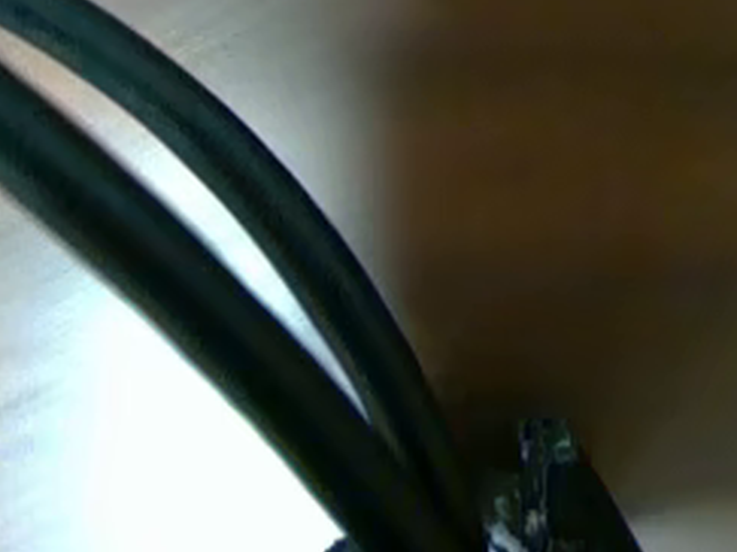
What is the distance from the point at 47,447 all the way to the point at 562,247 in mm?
56

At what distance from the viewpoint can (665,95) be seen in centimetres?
8.3

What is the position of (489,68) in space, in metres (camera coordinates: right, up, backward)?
(0.011, 0.018, -0.084)

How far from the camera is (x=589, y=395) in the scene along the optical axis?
0.096 m

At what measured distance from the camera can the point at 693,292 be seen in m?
0.090

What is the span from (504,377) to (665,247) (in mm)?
20

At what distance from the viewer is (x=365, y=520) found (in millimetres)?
75

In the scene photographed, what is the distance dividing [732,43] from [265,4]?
4.1 centimetres

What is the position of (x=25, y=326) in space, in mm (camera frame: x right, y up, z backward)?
(-33, -5, -99)

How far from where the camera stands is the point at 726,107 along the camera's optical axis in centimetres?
8.3

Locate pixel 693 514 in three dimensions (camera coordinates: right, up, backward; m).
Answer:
(0.033, -0.024, -0.100)

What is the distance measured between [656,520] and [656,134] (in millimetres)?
41

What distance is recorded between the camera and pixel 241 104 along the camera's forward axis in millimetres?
89

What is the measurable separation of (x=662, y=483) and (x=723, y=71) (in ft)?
0.139

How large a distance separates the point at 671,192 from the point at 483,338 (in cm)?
2.3

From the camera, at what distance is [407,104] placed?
0.087 metres

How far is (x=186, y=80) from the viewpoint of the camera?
8.8 centimetres

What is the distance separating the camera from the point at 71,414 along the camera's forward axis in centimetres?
10.2
